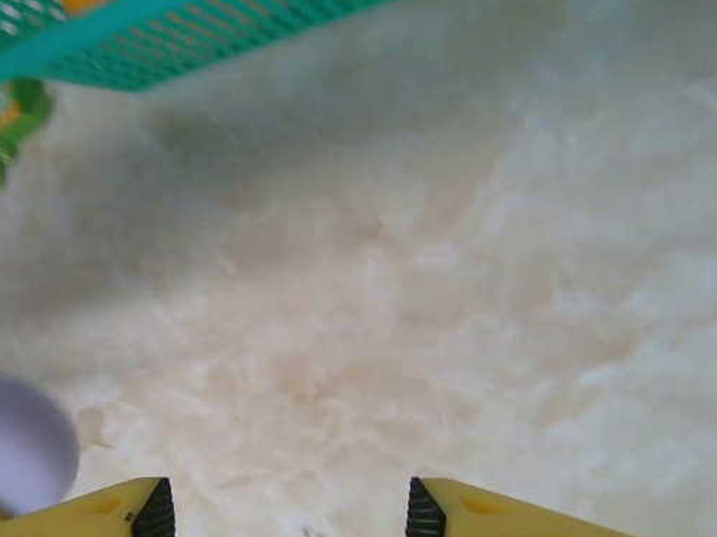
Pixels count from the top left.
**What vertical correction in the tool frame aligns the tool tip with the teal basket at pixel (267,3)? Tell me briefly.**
8.1 cm up relative to the gripper axis.

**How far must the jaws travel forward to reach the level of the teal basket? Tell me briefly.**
21.5 cm from the fingertips.

